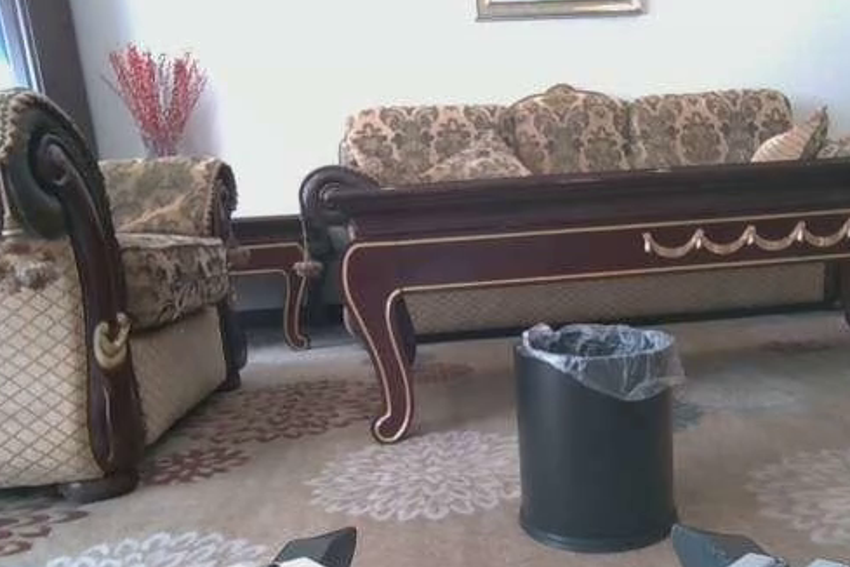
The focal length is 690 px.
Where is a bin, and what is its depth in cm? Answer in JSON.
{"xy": [595, 446], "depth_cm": 86.7}
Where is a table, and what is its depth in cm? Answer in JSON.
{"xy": [670, 237], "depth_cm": 139.4}
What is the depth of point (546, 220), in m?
1.36
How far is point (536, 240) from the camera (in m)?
1.37
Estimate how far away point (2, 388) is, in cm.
111.7
